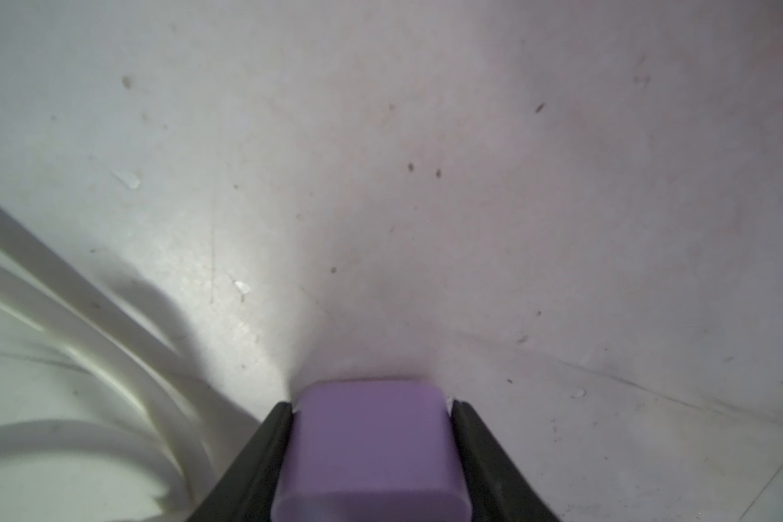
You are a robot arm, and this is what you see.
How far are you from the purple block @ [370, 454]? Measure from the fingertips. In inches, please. Roughly 0.7 in.
